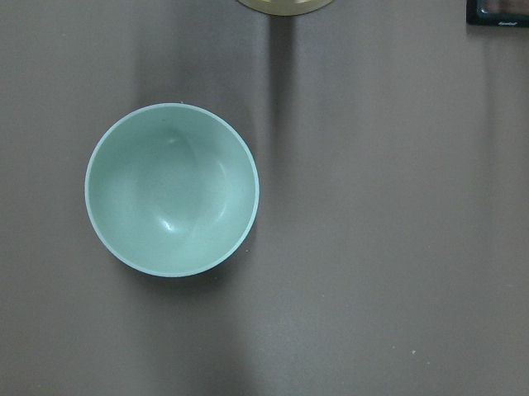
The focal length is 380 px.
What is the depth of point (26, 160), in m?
0.35
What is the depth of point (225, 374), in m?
0.35
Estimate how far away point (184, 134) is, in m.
0.34
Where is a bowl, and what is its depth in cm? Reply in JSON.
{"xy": [171, 181], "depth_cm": 35.1}
